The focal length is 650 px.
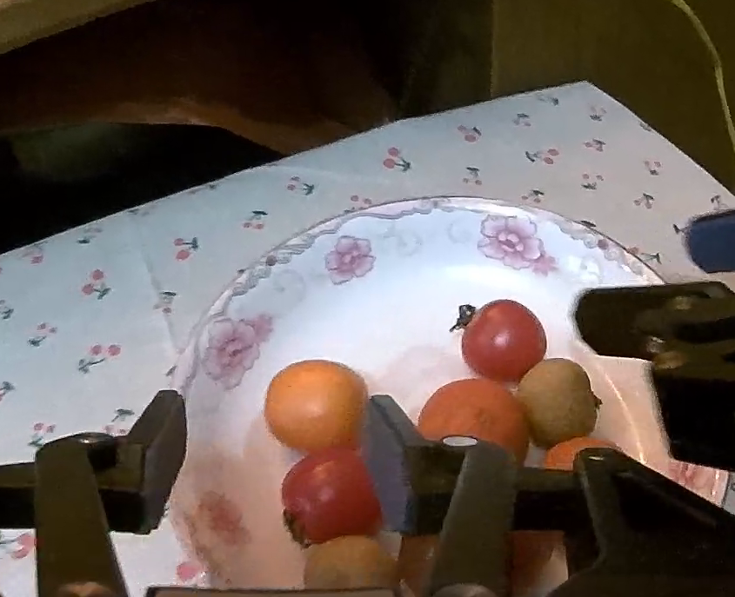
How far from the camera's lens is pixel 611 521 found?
0.078 meters

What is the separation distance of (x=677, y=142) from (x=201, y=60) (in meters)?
0.338

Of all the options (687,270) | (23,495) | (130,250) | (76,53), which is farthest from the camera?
(76,53)

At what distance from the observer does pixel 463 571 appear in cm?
6.9

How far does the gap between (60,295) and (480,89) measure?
0.850 feet

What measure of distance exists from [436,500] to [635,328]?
0.077 m

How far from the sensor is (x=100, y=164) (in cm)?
37.0

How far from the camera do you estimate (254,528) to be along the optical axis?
18.6 centimetres

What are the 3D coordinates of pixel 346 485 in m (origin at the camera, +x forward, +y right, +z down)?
(0.177, -0.005, 0.052)

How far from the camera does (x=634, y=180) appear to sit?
0.303m

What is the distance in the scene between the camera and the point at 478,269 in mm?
251

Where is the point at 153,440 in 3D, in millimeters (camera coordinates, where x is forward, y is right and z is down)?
(111, -38, 26)

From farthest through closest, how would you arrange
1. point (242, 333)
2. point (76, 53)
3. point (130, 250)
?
point (76, 53) → point (130, 250) → point (242, 333)

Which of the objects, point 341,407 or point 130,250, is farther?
point 130,250

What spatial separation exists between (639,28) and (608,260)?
0.696 ft

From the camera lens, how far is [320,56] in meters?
0.410

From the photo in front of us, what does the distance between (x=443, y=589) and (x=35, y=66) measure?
358 millimetres

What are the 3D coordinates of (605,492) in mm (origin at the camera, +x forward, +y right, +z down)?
(86, 35, 28)

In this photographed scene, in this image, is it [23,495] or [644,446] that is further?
[644,446]

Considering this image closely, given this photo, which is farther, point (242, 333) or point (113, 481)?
point (242, 333)

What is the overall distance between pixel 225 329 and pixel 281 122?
0.179m

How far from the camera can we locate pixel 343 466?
0.595 feet

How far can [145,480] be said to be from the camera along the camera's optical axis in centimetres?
10.0
